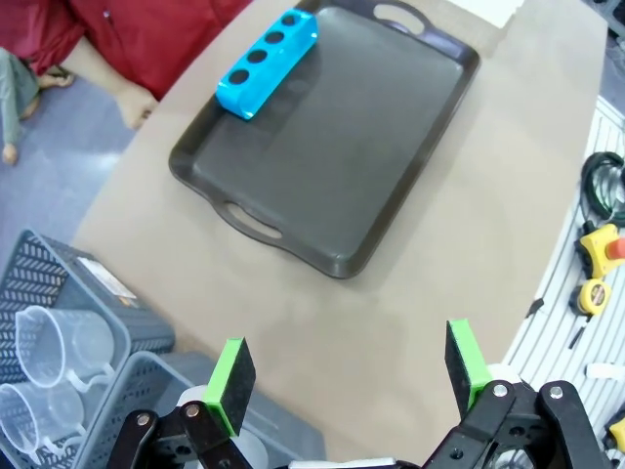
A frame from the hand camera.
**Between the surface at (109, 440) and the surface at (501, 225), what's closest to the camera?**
Between the surface at (501, 225) and the surface at (109, 440), the nearer to the camera turns out to be the surface at (109, 440).

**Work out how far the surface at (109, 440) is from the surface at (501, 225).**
Taking depth into account, the surface at (109, 440) and the surface at (501, 225) are 54.4 cm apart.

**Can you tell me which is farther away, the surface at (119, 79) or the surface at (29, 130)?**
Of the pair the surface at (119, 79) and the surface at (29, 130), the one farther out is the surface at (29, 130).

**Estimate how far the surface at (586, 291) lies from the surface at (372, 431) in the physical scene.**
The direct distance between the surface at (372, 431) and the surface at (586, 291) works out to 43.3 cm.

